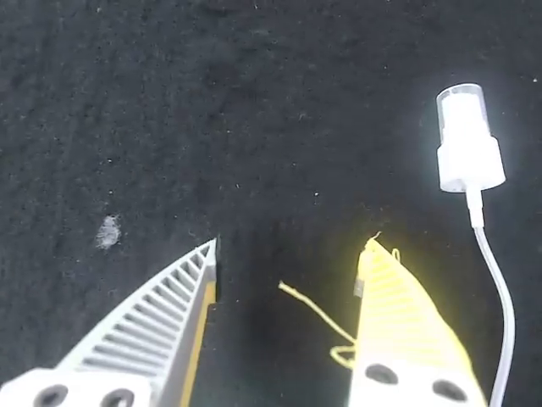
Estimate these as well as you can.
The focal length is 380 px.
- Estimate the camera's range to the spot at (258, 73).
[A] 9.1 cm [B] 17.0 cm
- B
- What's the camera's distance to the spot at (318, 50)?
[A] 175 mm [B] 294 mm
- A
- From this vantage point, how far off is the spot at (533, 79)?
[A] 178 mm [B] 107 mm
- A
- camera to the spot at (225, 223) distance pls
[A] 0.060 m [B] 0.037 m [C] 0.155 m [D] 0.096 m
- C
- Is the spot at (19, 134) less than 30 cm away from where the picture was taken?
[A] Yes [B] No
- A
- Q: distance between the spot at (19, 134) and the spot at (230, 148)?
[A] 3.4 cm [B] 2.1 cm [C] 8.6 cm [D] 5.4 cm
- C
